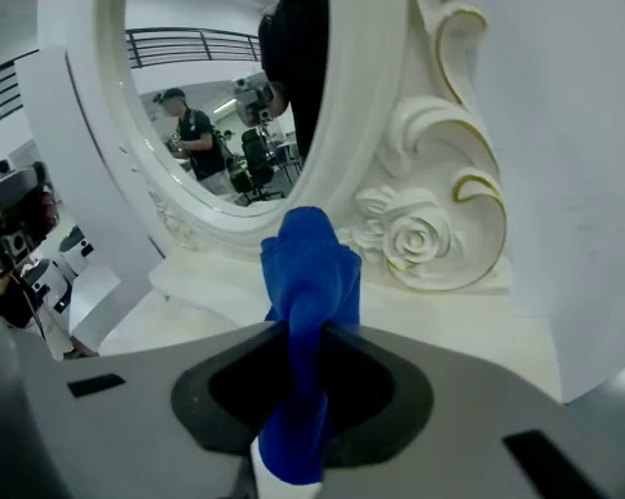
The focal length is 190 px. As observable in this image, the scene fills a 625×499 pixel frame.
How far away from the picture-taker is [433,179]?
0.459 ft

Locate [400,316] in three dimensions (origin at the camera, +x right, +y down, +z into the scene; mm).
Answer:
(106, 82, 223)

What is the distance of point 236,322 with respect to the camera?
0.277 m

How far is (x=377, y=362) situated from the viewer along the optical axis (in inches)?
2.65

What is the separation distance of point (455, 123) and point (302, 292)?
14.7 centimetres

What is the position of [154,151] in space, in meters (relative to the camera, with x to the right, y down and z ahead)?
(-0.340, -0.204, 0.313)

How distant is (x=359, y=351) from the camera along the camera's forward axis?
0.076m

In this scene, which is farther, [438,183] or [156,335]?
[156,335]

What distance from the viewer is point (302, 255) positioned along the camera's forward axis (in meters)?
0.104

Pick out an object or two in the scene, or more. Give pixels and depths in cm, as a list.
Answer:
- blue cloth (307, 292): 10.2 cm

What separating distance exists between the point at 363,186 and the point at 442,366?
0.148 m

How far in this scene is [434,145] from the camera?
11.8 centimetres

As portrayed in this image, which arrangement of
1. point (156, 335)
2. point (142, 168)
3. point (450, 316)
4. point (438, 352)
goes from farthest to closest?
point (156, 335) → point (142, 168) → point (450, 316) → point (438, 352)

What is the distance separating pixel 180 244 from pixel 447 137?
1.981 feet

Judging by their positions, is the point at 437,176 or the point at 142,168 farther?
the point at 142,168

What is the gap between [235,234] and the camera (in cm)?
30.1

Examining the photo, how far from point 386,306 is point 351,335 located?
0.171 metres

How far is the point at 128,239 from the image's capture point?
719 millimetres
